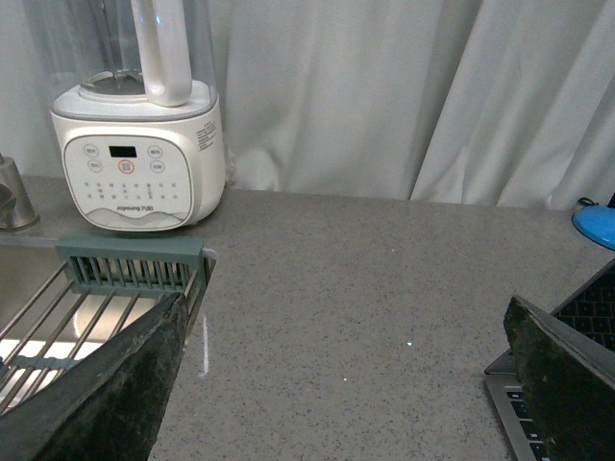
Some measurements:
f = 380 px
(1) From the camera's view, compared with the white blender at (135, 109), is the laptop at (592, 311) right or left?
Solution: right
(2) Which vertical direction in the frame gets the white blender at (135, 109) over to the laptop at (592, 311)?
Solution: down
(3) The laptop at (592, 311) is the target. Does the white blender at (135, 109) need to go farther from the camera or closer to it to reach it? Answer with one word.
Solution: closer
